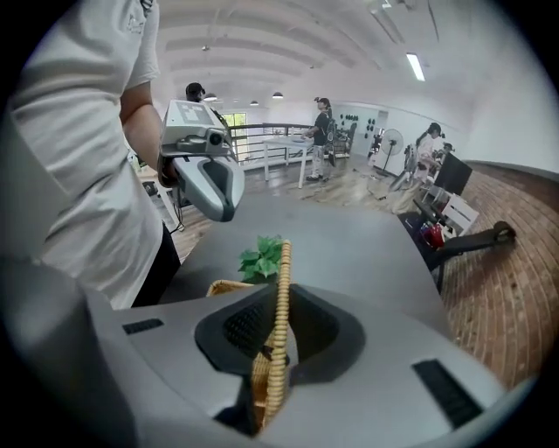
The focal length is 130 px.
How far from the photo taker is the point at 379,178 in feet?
10.584

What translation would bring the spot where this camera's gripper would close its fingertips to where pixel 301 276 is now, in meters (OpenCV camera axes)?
(0.055, 0.093, 0.213)

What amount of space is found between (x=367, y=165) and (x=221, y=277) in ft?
17.547

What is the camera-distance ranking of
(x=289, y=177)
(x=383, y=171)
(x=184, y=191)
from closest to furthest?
1. (x=184, y=191)
2. (x=289, y=177)
3. (x=383, y=171)

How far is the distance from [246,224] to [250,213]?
7.1 cm

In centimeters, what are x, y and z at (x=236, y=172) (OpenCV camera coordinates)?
(-6.9, -7.0, 18.2)

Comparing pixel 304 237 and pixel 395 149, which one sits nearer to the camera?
pixel 304 237

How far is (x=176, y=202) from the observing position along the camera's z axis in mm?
193

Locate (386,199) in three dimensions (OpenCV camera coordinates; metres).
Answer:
(2.121, -0.428, 2.282)

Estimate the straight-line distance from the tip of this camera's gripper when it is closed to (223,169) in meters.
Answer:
0.168

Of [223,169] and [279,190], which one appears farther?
[279,190]

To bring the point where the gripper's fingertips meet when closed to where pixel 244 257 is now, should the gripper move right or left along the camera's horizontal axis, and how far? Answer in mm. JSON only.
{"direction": "left", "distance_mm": 78}

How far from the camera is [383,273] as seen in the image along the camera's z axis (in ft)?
1.039

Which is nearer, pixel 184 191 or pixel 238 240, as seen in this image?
pixel 184 191

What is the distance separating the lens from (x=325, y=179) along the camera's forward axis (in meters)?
2.795

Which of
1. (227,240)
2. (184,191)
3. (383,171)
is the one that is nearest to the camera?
(184,191)

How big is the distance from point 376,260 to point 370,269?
0.048 meters

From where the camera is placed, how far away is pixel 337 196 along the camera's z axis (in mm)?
2243

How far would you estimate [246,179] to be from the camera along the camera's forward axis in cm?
269.5

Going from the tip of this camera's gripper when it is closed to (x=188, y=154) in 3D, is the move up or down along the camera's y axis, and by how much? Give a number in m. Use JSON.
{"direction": "up", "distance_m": 0.140}

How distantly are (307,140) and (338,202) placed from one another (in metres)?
1.336

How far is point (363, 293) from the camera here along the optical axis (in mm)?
277

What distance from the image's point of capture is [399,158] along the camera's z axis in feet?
9.917

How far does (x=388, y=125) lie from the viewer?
116.63 inches

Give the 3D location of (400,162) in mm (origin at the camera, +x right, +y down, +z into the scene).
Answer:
(3592, -1763, 3042)

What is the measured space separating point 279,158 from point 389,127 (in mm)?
3722

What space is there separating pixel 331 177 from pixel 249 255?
311.7 cm
